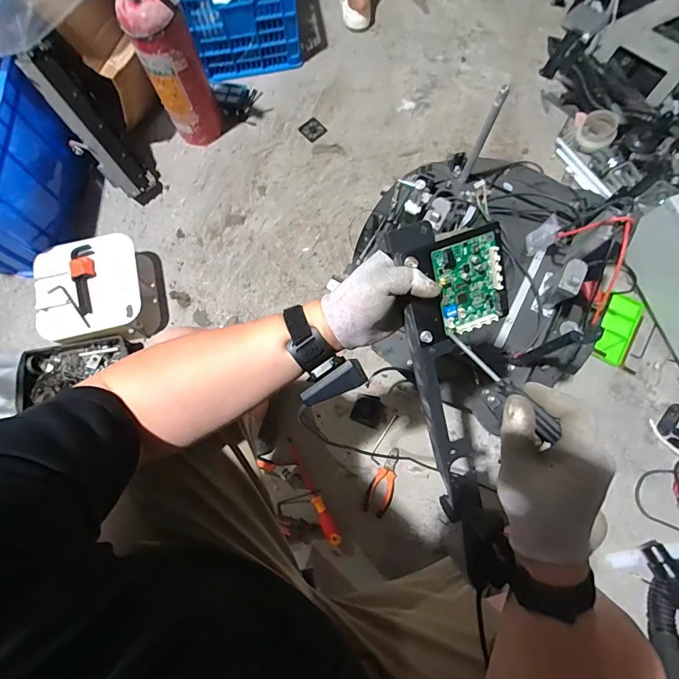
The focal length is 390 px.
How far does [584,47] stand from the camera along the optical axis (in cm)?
111.8

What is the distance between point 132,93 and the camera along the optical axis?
101.7cm

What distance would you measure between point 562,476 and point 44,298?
1.079 m

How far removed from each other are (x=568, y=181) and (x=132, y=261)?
1.182 meters

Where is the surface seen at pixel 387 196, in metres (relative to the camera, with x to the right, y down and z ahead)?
(0.105, -0.308, 0.839)

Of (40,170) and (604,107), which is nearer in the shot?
(40,170)

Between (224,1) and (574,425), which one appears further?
(224,1)

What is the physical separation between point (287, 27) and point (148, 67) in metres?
0.431

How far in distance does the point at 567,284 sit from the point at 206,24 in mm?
1145

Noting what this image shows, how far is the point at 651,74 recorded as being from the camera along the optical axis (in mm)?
1072

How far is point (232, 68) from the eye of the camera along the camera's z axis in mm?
1194

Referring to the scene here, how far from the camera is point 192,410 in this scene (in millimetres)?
360

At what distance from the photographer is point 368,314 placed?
1.198ft

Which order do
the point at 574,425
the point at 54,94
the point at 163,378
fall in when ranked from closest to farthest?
the point at 574,425 → the point at 163,378 → the point at 54,94

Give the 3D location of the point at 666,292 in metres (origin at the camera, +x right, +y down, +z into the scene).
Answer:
(0.789, -0.113, 0.938)

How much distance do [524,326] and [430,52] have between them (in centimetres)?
98.1

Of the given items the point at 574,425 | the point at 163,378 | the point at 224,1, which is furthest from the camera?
the point at 224,1

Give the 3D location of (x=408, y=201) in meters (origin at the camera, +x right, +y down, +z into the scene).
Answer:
(0.137, -0.276, 0.776)

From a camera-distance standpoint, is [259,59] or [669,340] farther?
[259,59]

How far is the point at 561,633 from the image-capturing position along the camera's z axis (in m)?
0.299

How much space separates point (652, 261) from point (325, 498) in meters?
0.963

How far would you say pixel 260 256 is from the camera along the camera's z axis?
1.061 metres

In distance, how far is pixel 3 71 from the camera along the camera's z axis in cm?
84.6
